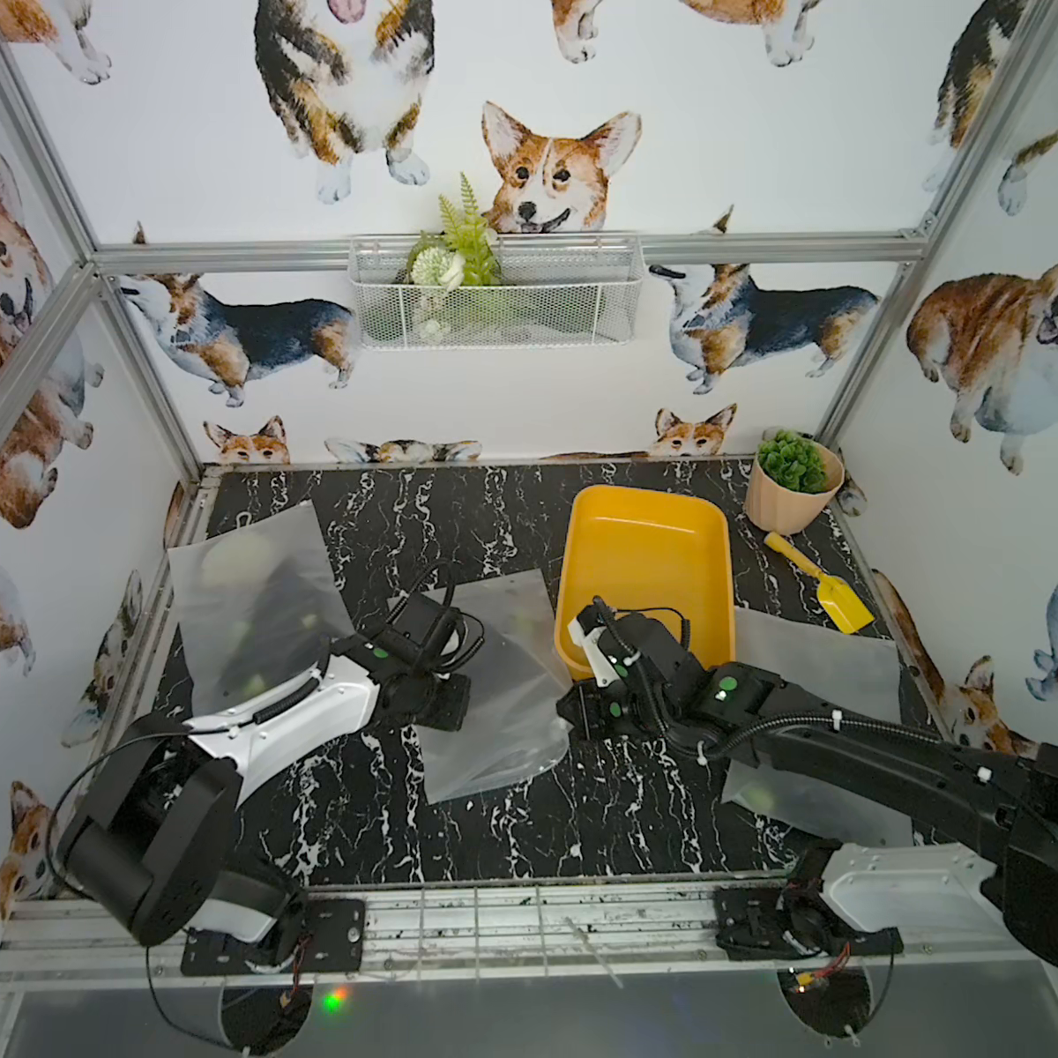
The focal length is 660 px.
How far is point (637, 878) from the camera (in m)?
0.800
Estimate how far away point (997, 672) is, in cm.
87.7
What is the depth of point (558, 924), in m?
0.770
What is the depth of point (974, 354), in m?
0.903
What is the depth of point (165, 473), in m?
1.217
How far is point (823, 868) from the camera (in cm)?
66.1
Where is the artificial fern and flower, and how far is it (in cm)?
(459, 254), 83.4 cm
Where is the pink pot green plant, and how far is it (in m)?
(796, 478), 1.057 m
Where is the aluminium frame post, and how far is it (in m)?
(85, 288), 0.923 m
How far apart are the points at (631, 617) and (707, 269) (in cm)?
61.4
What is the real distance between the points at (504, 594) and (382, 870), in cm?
41.2
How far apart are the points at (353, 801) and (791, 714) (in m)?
0.558
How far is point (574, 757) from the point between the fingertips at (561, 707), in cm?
11.3
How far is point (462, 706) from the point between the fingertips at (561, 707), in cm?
12.9
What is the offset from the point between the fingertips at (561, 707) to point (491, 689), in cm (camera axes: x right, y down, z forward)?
-8.5, 0.2, 10.0
